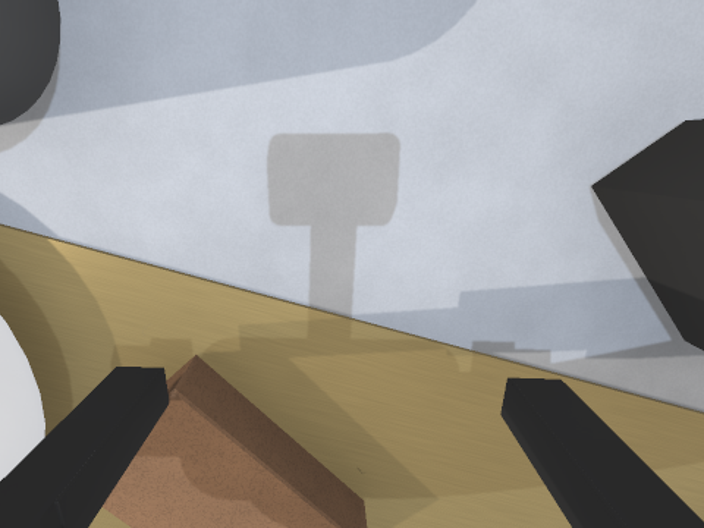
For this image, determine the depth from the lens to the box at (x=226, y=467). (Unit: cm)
11.2
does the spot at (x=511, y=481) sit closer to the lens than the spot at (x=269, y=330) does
No.
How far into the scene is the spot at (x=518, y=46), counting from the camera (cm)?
10.3
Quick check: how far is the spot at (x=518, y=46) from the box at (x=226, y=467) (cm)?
15.3
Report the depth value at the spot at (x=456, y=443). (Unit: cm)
14.1
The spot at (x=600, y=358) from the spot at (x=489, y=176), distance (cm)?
7.8
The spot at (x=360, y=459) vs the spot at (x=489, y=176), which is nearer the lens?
spot at (x=489, y=176)
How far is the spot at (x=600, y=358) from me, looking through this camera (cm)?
13.6
